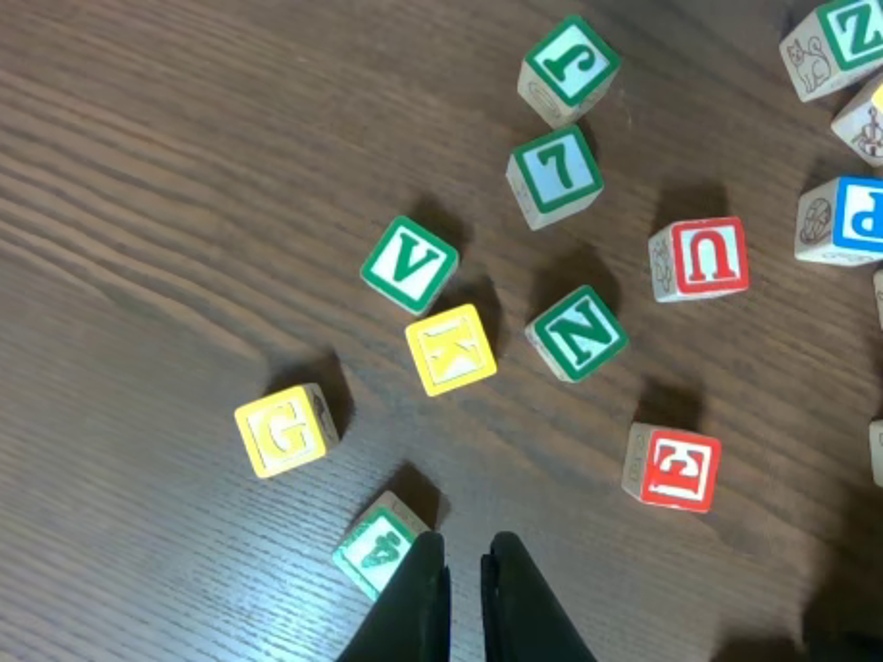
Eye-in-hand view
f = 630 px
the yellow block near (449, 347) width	2.9 centimeters
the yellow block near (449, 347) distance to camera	25.1 centimeters
